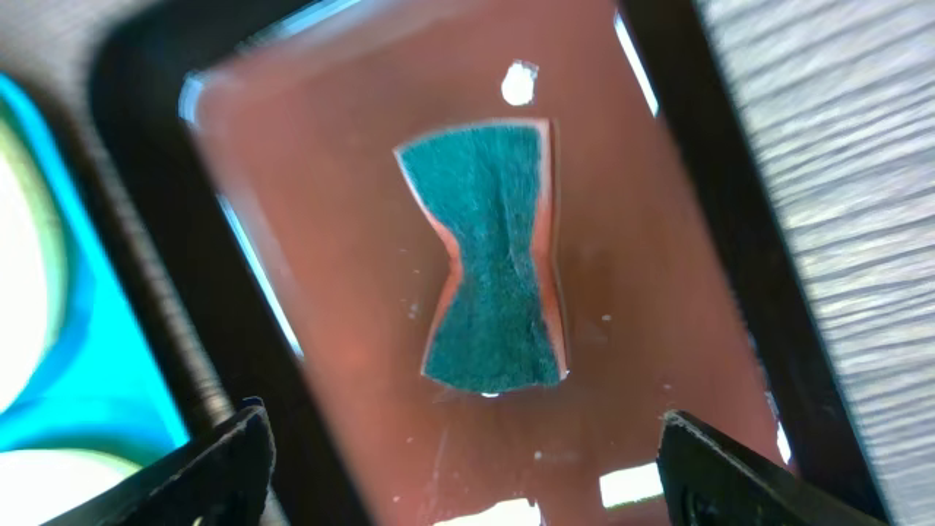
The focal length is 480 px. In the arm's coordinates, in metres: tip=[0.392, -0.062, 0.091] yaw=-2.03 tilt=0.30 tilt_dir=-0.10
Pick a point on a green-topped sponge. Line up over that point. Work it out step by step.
Green-topped sponge: pixel (491, 263)
Spot straight below the gripper: (485, 334)
Offset right in the picture ≈ 0.001 m
Offset up in the picture ≈ 0.024 m
Picture right, in the arm's axes = (cos(yaw), sin(yaw)) = (cos(-2.03), sin(-2.03)) = (-0.443, -0.896)
Picture up, in the arm's axes = (-sin(yaw), cos(yaw)) = (0.896, -0.443)
Move = offset right × picture right + offset up × picture up = 0.001 × (-0.443, -0.896) + 0.024 × (0.896, -0.443) = (0.021, -0.012) m
Goal = tip + move = (0.392, -0.062) + (0.021, -0.012) = (0.413, -0.074) m
Distance to move = √(0.021² + (-0.012)²) = 0.024 m
Lined up already (within 0.02 m)? 0.024 ≥ 0.02, so no
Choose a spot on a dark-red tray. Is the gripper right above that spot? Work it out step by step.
Dark-red tray: pixel (642, 292)
Spot straight below the gripper: (485, 334)
Offset right in the picture ≈ 0.057 m
Offset up in the picture ≈ 0.010 m
Picture right, in the arm's axes = (cos(yaw), sin(yaw)) = (cos(-2.03), sin(-2.03)) = (-0.443, -0.896)
Picture up, in the arm's axes = (-sin(yaw), cos(yaw)) = (0.896, -0.443)
Move = offset right × picture right + offset up × picture up = 0.057 × (-0.443, -0.896) + 0.010 × (0.896, -0.443) = (-0.016, -0.056) m
Goal = tip + move = (0.392, -0.062) + (-0.016, -0.056) = (0.376, -0.118) m
Distance to move = √((-0.016)² + (-0.056)²) = 0.058 m
Lined up (within 0.02 m)? 0.058 ≥ 0.02, so no
